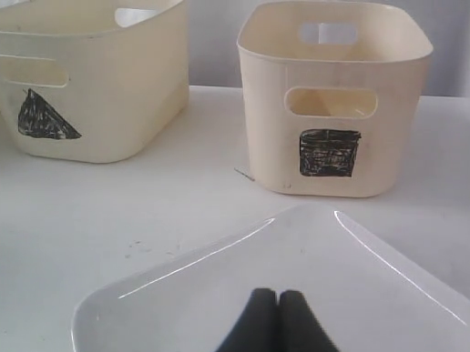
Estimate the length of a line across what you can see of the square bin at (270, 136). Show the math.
Actual span ≈ 15.2 cm
Edge pixels: (243, 94), (417, 103)
Span in the image = sqrt((417 - 243)^2 + (103 - 94)^2) = 174 px
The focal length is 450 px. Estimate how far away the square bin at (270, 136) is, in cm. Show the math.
Distance = focal length * actual span / span in the image = 450 * 15.2 / 174 = 39.3 cm
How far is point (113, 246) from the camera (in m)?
0.404
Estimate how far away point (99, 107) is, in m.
0.466
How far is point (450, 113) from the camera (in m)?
0.643
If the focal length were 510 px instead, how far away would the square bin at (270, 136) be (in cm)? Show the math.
Distance = focal length * actual span / span in the image = 510 * 15.2 / 174 = 44.6 cm
